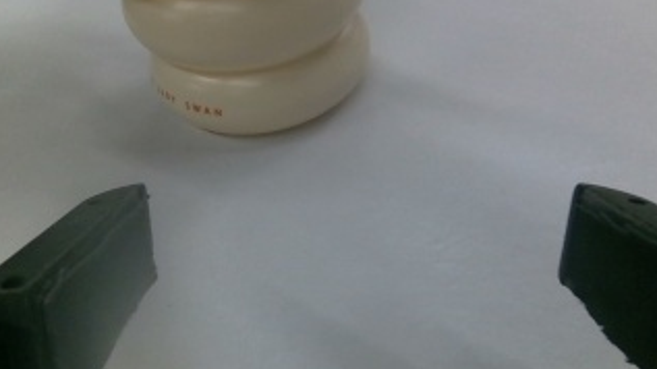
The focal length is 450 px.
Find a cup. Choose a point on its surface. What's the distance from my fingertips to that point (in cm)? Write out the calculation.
Where the fingertips would meet: at (349, 197), depth ≈ 11.2 cm
Cup: at (245, 25), depth ≈ 15.5 cm
Forward = object depth - fingertip depth = 15.5 - 11.2 = 4.3 cm
Right of the fingertips ≈ -3.2 cm
Down from the fingertips ≈ -5.7 cm
Straight-line distance = sqrt(forward^2 + right^2 + down^2) = sqrt(4.3^2 + (-3.2)^2 + (-5.7)^2) = 7.8 cm
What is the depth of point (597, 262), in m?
0.07
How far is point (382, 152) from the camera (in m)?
0.18
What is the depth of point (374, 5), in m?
0.27
